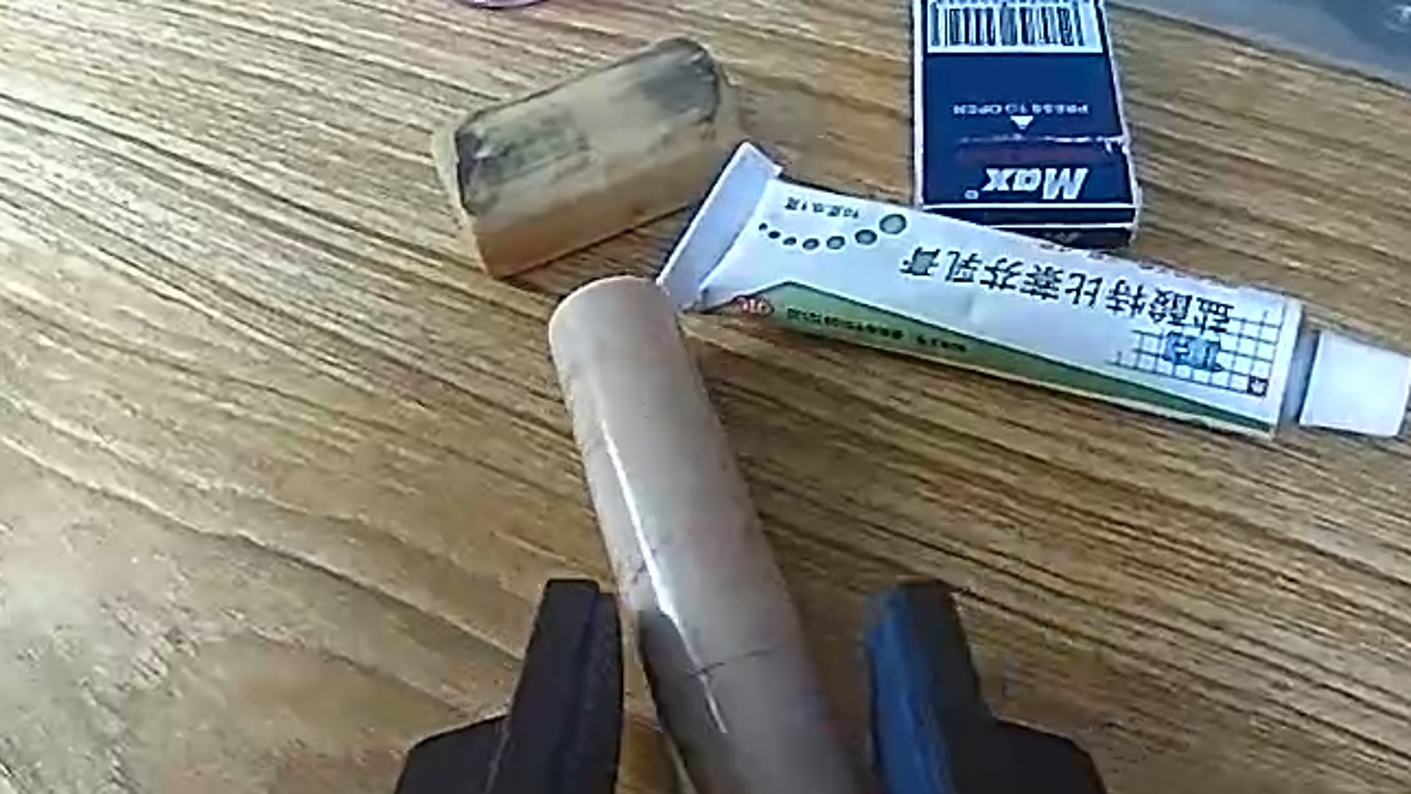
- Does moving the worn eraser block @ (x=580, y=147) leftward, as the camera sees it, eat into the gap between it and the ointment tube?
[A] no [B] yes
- [A] no
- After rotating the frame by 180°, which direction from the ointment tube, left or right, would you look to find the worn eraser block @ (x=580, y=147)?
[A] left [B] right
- [B] right
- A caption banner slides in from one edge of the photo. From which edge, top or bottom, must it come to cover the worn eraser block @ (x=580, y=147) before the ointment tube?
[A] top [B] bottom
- [A] top
